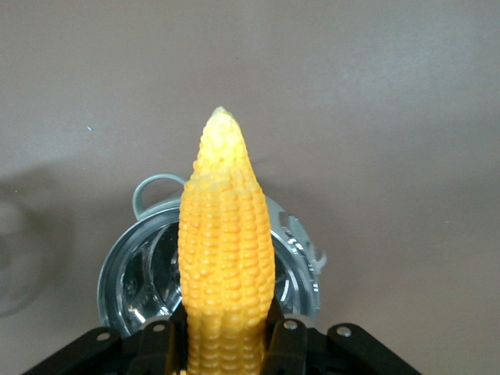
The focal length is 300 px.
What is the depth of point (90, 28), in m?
0.396
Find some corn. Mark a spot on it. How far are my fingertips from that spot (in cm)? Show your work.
Where the fingertips would meet: pixel (232, 298), depth ~ 16.4 cm
Corn: pixel (226, 250), depth ~ 13.1 cm
Ahead = object depth - fingertip depth = 13.1 - 16.4 = -3.3 cm
Right of the fingertips ~ 0.0 cm
Down from the fingertips ~ -3.3 cm
Distance = sqrt(ahead**2 + right**2 + down**2) = sqrt((-3.3)**2 + 0.0**2 + (-3.3)**2) = 4.7 cm
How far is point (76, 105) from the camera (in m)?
0.417
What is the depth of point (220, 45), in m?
0.389
